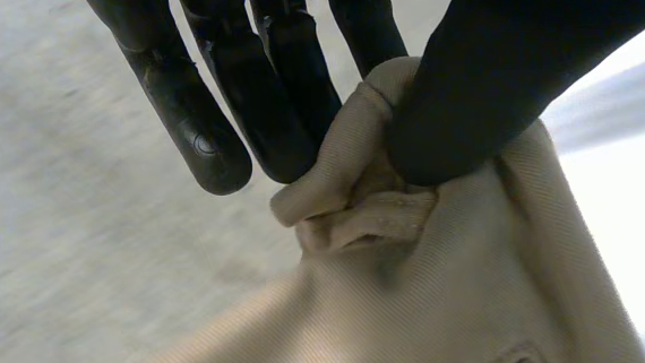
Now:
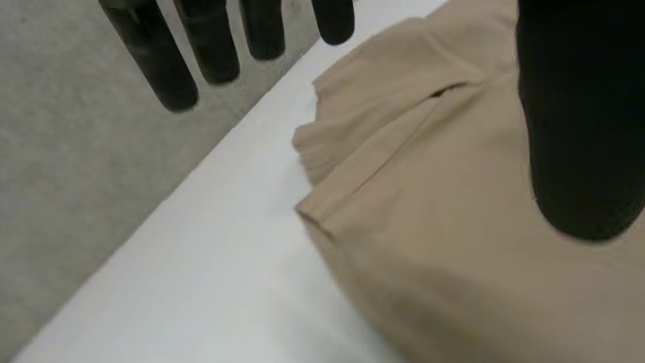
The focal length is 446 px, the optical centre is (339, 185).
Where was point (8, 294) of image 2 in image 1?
out of view
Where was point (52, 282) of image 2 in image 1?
out of view
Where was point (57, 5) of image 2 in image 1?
[44, 248]
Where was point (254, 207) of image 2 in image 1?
out of view
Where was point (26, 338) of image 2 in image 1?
out of view
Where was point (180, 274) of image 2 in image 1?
out of view
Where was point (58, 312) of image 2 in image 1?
out of view
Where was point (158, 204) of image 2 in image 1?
out of view
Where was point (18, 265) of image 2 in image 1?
out of view
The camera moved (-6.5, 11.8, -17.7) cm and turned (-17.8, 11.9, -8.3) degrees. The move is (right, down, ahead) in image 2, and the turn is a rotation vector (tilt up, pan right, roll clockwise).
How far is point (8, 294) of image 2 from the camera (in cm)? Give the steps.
Same point in image 1: out of view, so can't triangulate
Depth ≈ 65.7 cm
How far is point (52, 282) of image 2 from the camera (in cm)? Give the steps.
Same point in image 1: out of view, so can't triangulate
Depth ≈ 68.5 cm
